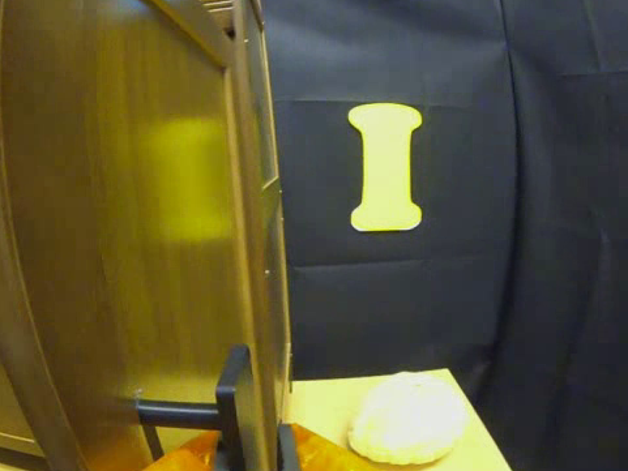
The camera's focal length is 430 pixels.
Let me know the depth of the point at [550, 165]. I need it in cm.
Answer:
That's 84.9 centimetres.
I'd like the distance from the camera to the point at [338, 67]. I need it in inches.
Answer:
The point at [338, 67] sits about 32.8 inches away.
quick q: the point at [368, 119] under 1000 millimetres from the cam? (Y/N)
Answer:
Y.
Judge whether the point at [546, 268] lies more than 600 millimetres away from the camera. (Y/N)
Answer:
Y.
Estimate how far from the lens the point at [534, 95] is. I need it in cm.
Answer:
The camera is 85.3 centimetres from the point at [534, 95].
